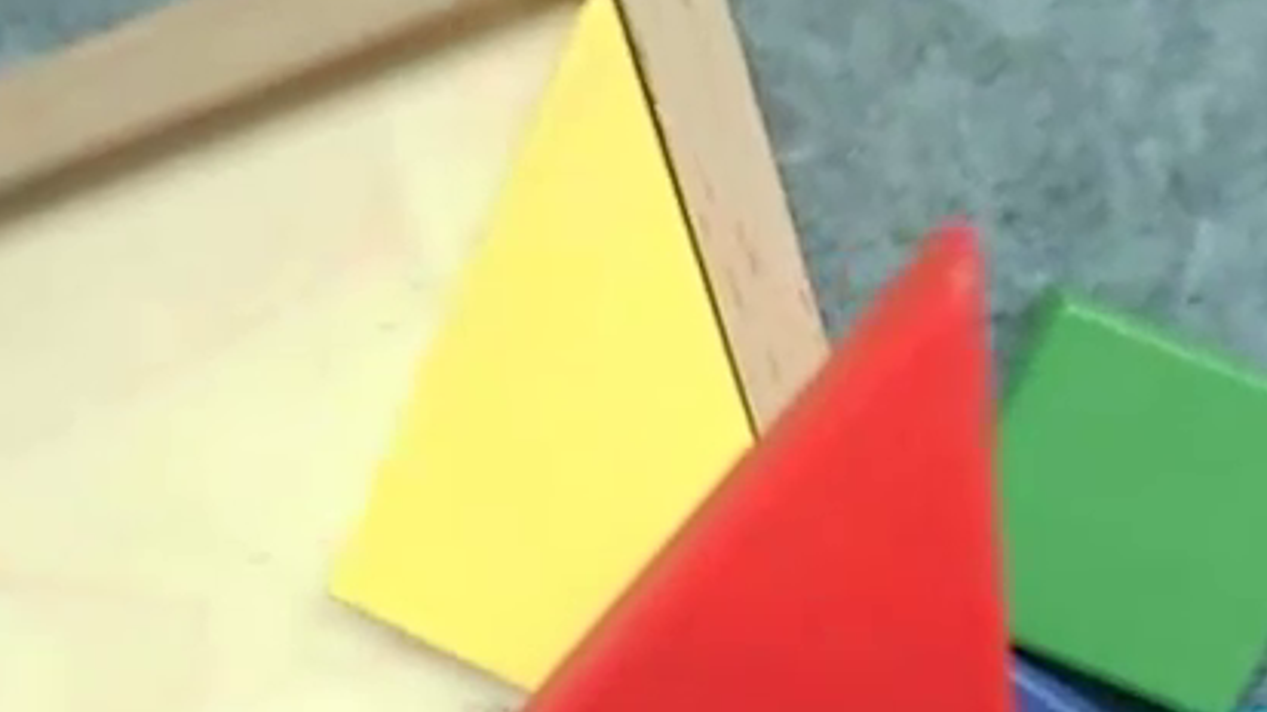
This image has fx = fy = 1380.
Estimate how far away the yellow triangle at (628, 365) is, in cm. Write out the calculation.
Physical span ~ 3.3 cm
Edge pixels: (455, 288), (749, 420)
Span in the image = sqrt((749 - 455)**2 + (420 - 288)**2) = 322 px
Distance from the camera = focal length * physical span / span in the image = 1380 * 3.3 / 322 = 14.1 cm
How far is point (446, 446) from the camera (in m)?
0.144
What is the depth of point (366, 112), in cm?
14.2
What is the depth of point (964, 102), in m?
0.138
